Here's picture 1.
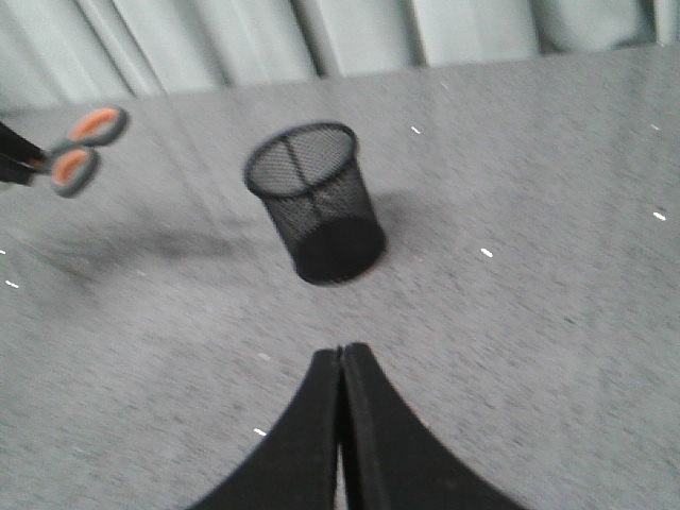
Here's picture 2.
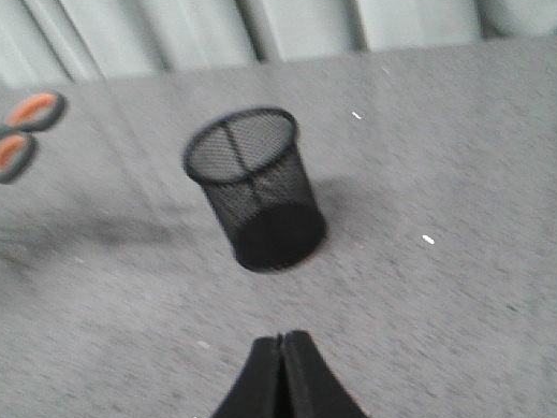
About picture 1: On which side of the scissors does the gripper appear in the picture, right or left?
right

